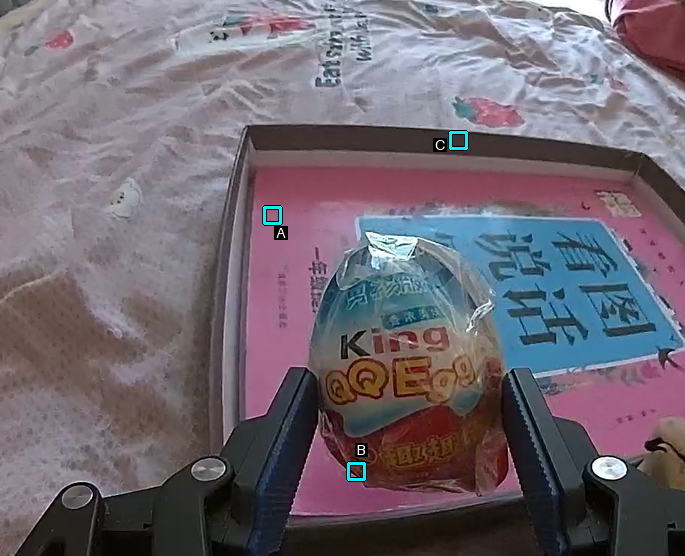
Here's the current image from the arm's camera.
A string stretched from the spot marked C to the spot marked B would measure 24 cm.
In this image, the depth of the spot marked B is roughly 11 cm.
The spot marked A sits 25 cm from the camera.
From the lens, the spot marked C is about 29 cm away.
